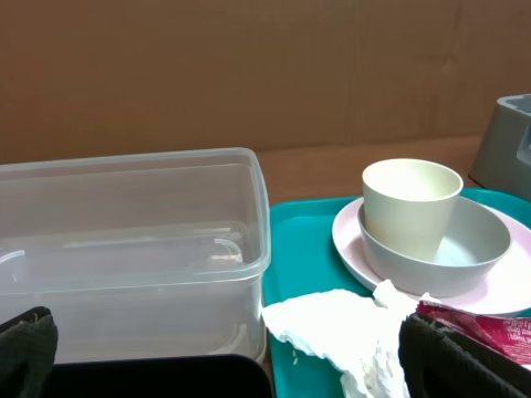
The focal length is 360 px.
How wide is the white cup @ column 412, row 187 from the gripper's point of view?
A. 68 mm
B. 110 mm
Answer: A. 68 mm
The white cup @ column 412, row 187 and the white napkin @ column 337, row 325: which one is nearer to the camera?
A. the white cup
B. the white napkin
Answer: B. the white napkin
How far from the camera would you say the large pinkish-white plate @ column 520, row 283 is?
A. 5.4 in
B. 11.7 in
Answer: B. 11.7 in
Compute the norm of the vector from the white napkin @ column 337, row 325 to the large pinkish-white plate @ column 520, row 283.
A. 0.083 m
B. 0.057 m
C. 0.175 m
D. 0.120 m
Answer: C. 0.175 m
